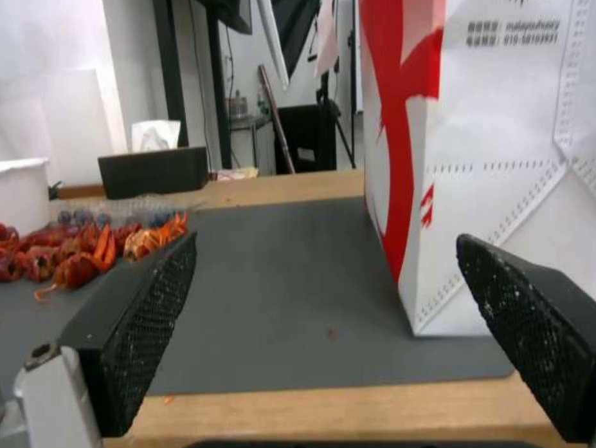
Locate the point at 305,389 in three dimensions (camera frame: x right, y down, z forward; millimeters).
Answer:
(5, 81, 203)

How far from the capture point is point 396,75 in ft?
0.769

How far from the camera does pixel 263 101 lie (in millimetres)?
2674

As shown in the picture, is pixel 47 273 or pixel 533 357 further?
pixel 47 273

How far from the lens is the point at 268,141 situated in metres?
2.429

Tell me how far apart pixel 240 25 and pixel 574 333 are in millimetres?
1547

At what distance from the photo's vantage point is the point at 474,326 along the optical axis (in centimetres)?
22.1

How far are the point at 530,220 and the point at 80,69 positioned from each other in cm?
90.8

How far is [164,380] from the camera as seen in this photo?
0.744 feet

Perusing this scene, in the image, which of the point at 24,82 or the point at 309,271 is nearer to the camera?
the point at 309,271

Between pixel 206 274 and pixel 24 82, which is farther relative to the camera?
pixel 24 82

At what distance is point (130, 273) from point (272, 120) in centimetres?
260.4

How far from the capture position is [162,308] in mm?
98

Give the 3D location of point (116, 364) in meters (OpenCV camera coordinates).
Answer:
(-0.044, 0.026, 0.075)

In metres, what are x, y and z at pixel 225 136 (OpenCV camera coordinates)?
(-0.346, -0.311, 1.477)

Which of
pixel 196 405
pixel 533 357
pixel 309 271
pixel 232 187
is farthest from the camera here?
pixel 232 187

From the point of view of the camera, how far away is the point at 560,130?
18.3cm

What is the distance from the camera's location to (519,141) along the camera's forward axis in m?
0.187

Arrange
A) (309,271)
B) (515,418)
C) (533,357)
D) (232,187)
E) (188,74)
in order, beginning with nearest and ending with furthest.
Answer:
(533,357) → (515,418) → (309,271) → (232,187) → (188,74)

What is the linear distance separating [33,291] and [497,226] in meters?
0.491

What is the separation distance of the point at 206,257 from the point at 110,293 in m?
0.334

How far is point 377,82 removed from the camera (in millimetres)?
280

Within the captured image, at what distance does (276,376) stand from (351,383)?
0.168 feet
